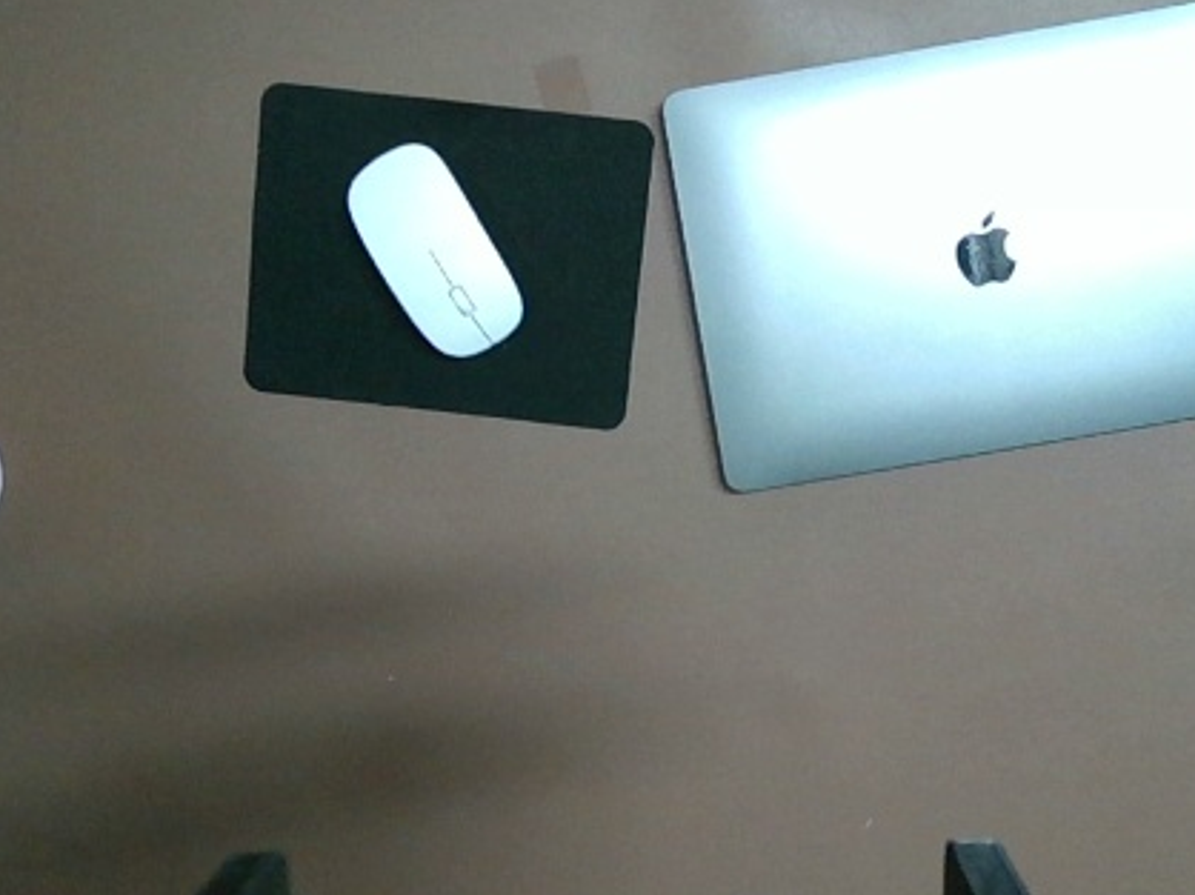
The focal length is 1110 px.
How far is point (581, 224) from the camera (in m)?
0.58
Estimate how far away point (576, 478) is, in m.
0.60
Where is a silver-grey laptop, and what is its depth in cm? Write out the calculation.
Pixel: (979, 247)
Edges: (952, 47), (1019, 445)
Size in pixels = sqrt((1019 - 952)^2 + (445 - 47)^2) = 404 px
Physical size: about 20.9 cm
Depth = focal length * physical size / size in pixels = 1110 * 20.9 / 404 = 57.4 cm
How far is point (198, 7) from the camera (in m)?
0.57
